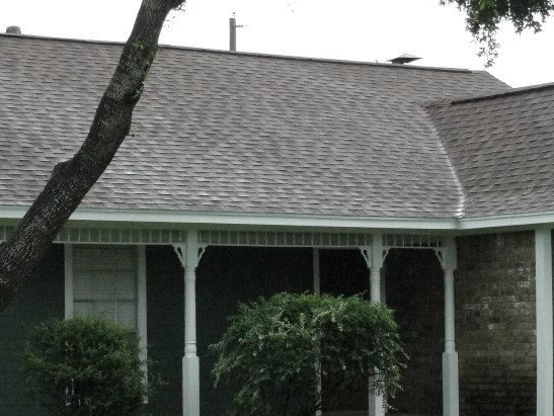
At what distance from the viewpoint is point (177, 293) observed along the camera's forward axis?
19.9 m

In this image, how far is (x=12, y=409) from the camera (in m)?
18.4

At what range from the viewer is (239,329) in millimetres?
18221

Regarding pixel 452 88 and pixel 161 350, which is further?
pixel 452 88

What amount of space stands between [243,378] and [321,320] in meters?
1.22

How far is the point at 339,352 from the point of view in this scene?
18.0 m

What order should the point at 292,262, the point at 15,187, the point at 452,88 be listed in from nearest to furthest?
the point at 15,187 → the point at 292,262 → the point at 452,88

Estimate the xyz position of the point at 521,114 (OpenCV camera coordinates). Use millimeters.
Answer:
(3498, -1336, 21549)

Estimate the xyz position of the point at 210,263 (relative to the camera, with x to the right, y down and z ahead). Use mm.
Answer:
(-901, 750, 20213)

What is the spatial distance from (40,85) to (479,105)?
263 inches

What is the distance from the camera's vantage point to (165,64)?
2288 cm

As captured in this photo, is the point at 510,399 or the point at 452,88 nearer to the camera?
the point at 510,399

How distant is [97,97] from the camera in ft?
68.6

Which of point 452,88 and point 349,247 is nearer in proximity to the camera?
point 349,247

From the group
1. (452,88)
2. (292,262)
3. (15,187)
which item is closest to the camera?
(15,187)

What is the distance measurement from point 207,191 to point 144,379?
2539 mm

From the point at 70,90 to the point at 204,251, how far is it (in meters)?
3.57

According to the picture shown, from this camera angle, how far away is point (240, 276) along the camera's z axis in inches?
806

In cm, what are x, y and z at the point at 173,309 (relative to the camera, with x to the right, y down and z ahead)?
(-136, 134, 1982)

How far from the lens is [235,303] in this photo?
20.3m

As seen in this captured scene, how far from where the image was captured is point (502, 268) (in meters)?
19.6

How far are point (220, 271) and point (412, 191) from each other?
2839mm

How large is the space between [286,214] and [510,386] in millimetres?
3651
